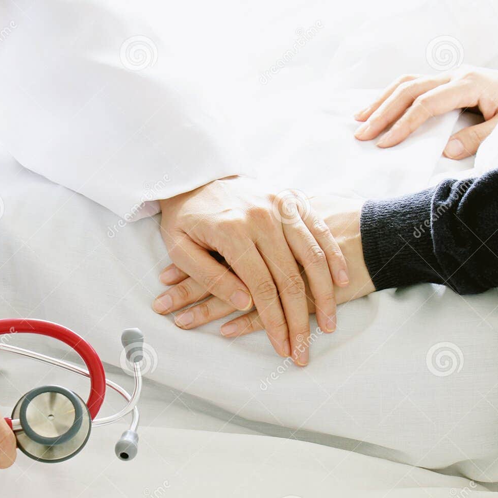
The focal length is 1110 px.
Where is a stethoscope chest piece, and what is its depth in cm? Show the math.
Location: (51, 424)
Edges: (19, 398), (81, 448)
Size in the image = sqrt((81 - 19)^2 + (448 - 398)^2) = 80 px
Actual size: about 4.5 cm
Depth = focal length * actual size / size in the image = 1110 * 4.5 / 80 = 62.4 cm
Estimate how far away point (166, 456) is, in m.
0.746
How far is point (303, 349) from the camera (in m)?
0.741
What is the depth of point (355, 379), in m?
0.735
